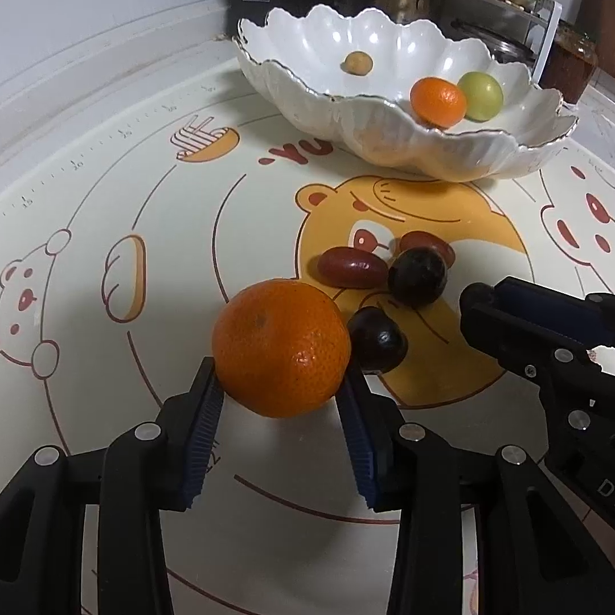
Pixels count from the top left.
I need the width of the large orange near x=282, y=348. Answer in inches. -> 1.6 in.
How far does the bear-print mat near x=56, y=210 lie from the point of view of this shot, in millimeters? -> 200 mm.
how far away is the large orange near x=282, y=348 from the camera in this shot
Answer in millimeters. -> 95 mm.
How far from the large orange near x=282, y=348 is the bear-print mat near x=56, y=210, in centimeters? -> 19.6 cm.
